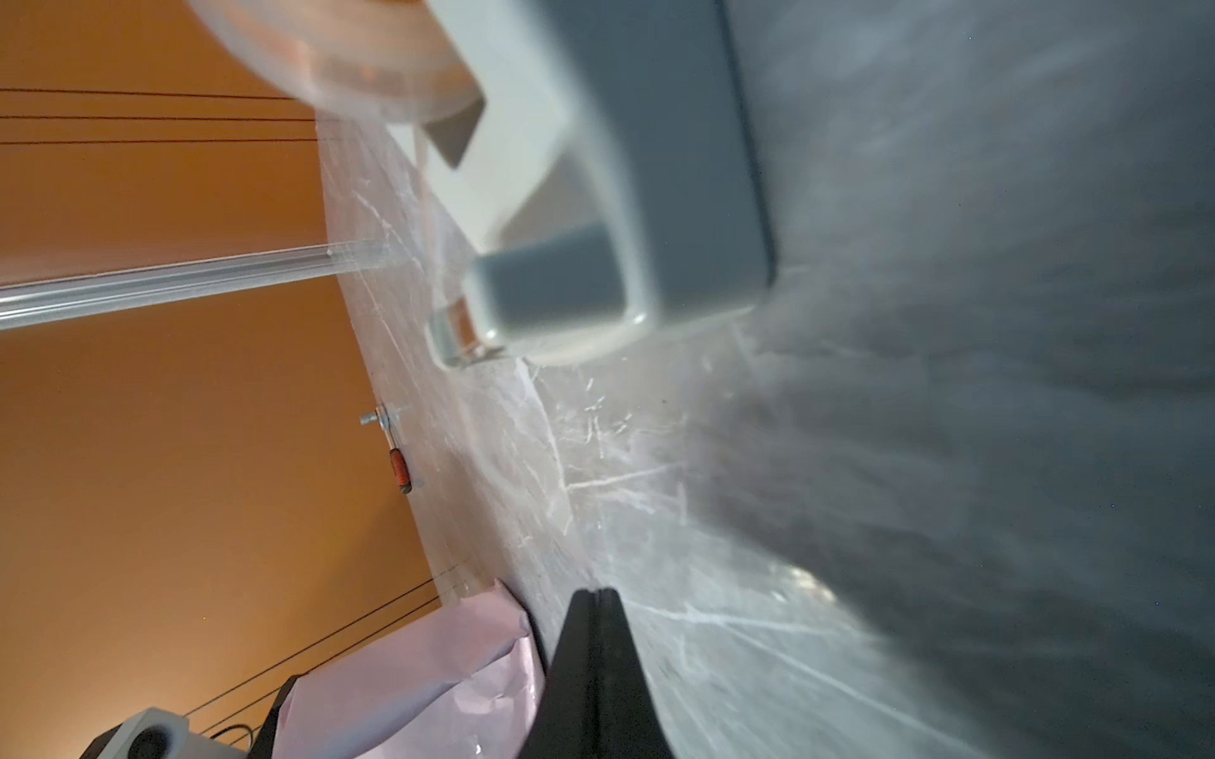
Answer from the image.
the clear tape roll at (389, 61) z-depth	6.0 centimetres
